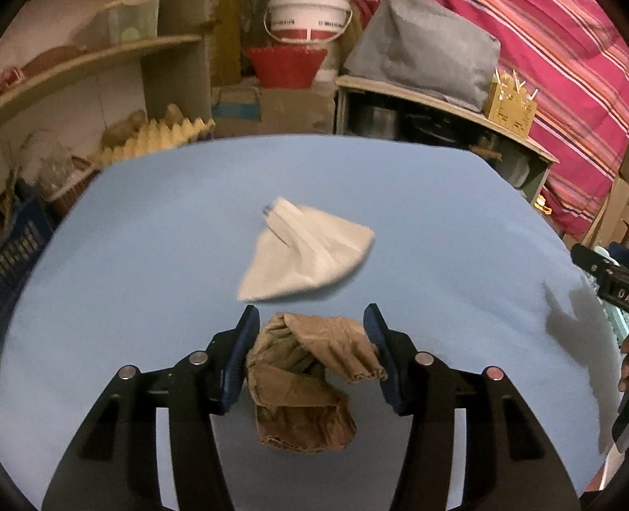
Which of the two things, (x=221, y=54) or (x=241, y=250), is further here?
(x=221, y=54)

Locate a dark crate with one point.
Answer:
[9, 258]

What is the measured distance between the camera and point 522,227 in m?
0.252

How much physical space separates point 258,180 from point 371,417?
0.801 feet

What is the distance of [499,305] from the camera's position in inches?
6.63

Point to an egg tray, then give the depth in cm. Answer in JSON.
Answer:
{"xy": [156, 136], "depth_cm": 50.2}

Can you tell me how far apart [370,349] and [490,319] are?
14.3 cm

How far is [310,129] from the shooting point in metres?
0.564

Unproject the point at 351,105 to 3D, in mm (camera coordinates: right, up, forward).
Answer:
(121, 482, 704)

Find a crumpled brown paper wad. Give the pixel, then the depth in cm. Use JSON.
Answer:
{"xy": [306, 376], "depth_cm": 8.4}

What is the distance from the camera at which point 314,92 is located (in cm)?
52.4

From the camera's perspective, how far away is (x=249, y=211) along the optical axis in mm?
227

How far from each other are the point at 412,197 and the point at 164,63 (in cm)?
75.2

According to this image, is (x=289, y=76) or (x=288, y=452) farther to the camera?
(x=289, y=76)

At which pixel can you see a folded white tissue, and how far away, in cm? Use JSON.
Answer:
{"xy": [306, 254], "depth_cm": 16.1}

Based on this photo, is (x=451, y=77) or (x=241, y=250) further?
(x=451, y=77)

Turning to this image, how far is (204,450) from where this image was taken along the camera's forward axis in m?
0.039

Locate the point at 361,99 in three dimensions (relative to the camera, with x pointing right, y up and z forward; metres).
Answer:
(0.156, 0.502, 0.691)

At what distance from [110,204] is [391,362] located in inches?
13.08

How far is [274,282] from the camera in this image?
158mm

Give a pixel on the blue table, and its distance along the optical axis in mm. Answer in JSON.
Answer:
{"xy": [453, 234], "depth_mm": 225}

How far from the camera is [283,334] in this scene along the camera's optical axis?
9.2 centimetres
